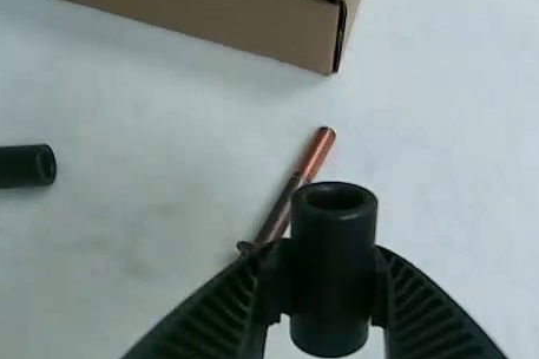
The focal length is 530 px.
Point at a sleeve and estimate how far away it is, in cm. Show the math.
Location: (333, 266)
Endpoints: (329, 357), (335, 182)
Apparent size = sqrt((335 - 329)^2 + (357 - 182)^2) = 175 px
Physical size ≈ 4.3 cm
Distance from the camera = focal length * physical size / apparent size = 530 * 4.3 / 175 = 13.0 cm
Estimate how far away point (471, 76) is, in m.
0.269
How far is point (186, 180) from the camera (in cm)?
23.8
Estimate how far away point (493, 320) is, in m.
0.228
